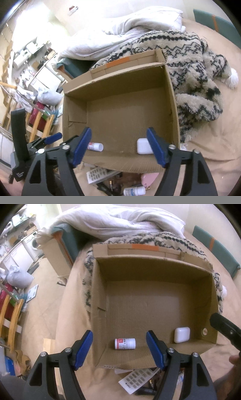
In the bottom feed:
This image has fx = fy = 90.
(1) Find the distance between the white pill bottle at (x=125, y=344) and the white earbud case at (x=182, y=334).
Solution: About 15.7cm.
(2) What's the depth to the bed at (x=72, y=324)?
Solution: About 24.8cm.
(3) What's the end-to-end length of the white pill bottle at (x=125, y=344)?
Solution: About 4.8cm.
